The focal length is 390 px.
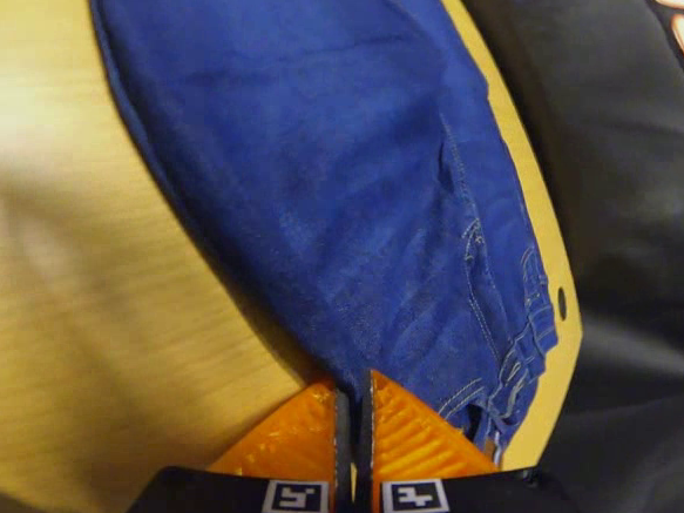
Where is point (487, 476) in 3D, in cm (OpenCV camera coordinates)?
(3.4, 6.2, 7.2)

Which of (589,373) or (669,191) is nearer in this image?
(669,191)

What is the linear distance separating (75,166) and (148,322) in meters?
0.056

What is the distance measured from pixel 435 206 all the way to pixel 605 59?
0.515m

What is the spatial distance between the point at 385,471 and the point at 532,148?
0.621 metres

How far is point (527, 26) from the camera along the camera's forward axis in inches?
18.09

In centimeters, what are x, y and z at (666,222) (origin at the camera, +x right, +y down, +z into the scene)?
(53.1, -4.5, 44.1)

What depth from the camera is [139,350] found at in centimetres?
9.4

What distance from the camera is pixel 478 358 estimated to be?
20.7cm

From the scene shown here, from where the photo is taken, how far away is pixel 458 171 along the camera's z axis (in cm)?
23.5

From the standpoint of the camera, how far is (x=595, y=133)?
0.469m

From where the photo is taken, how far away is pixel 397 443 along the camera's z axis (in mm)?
97

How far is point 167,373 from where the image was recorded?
0.099 metres

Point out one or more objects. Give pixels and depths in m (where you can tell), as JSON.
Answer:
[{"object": "waist", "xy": [513, 338], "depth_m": 0.253}, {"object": "jeans", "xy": [297, 105]}]

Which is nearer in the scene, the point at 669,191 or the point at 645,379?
the point at 669,191

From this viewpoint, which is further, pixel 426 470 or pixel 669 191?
pixel 669 191

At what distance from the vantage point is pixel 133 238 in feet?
0.324

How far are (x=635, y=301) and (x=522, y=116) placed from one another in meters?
0.435
